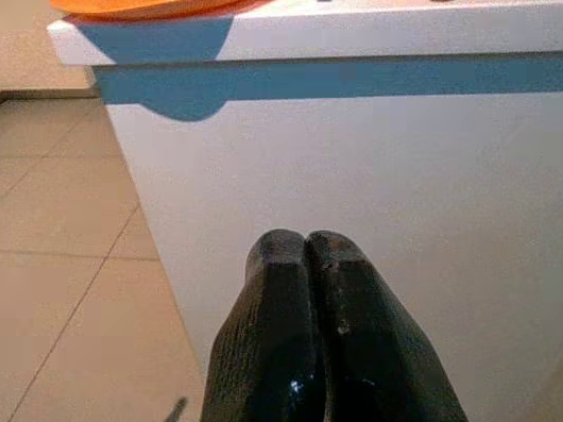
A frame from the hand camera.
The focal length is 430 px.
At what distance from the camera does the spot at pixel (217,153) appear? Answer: about 440 mm
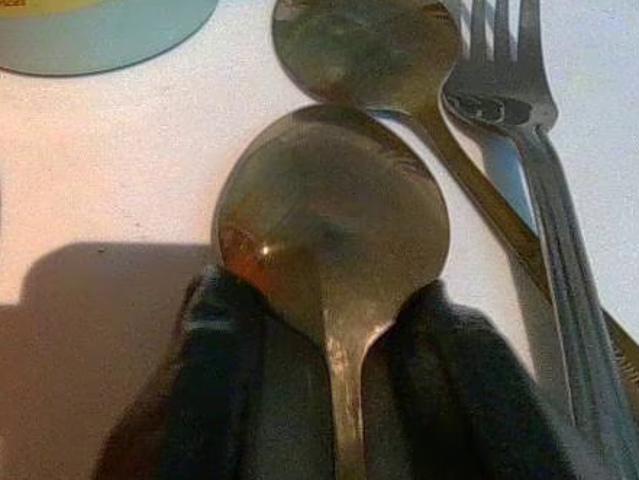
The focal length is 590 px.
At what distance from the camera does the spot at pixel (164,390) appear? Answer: about 69 mm
